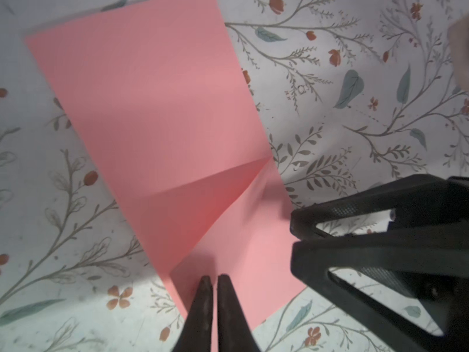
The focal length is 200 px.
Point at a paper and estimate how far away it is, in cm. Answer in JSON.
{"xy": [140, 66], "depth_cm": 10.8}
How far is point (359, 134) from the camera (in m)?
0.16
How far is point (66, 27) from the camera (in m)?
0.10
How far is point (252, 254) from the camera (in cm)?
13.4
